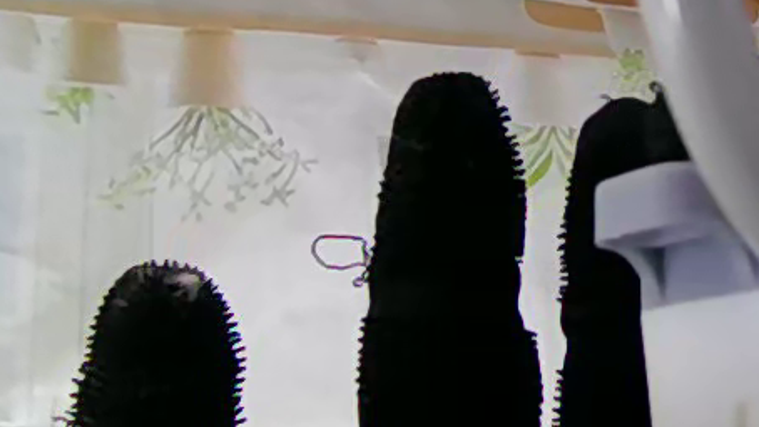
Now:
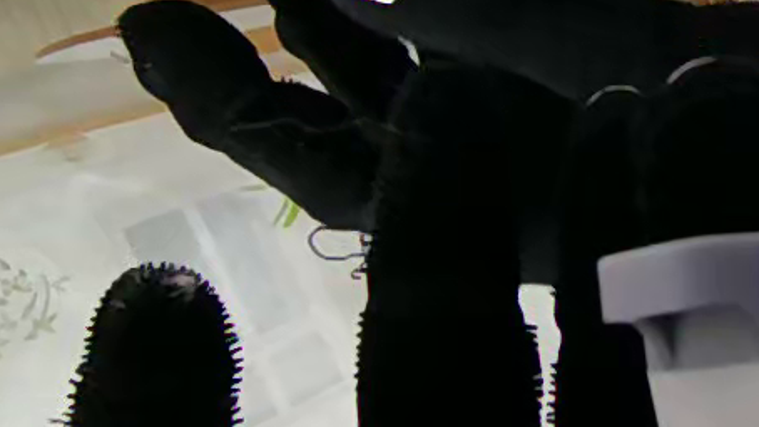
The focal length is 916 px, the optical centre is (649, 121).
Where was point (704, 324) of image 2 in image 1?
on the gripper
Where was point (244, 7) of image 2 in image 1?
out of view
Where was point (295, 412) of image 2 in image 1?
hidden
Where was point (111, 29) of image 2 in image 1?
out of view
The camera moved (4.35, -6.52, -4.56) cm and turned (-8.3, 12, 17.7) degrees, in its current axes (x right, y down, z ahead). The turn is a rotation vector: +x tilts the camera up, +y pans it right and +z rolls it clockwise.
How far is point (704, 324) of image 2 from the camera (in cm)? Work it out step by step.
Same point in image 1: it moves with the camera, so can't triangulate
Depth by eye: about 7.0 cm
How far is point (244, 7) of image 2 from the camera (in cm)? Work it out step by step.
Same point in image 1: out of view, so can't triangulate
Depth by eye: about 67.2 cm
